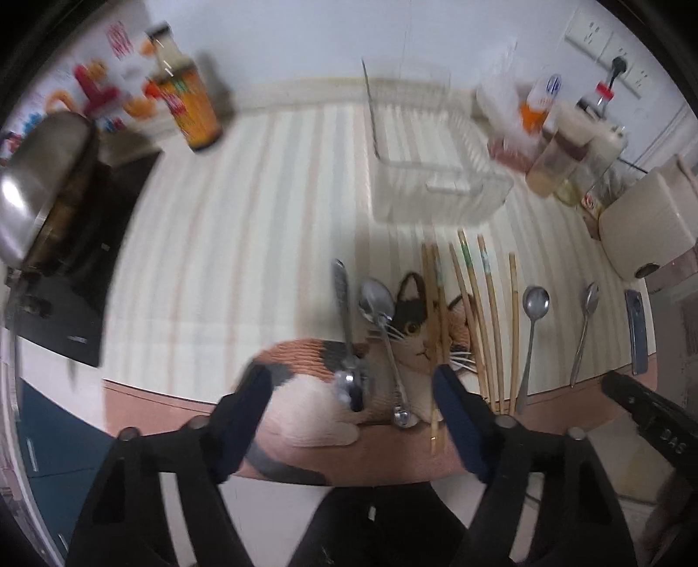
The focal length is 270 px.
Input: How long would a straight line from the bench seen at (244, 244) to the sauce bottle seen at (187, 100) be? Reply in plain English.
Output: ~9.6 inches
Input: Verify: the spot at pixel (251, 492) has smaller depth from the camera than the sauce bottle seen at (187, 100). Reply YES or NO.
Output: NO
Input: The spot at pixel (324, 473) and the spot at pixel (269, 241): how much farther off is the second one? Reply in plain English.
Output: The spot at pixel (269, 241) is farther by 2.8 inches.
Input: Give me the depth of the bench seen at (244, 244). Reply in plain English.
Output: Estimated at 12.1 inches.
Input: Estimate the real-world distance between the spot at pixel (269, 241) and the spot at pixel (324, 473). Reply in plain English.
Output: Around 10.6 inches.
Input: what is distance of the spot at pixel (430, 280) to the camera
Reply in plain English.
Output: About 11.7 inches from the camera.
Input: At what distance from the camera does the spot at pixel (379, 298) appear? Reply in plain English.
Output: The depth is 11.4 inches.
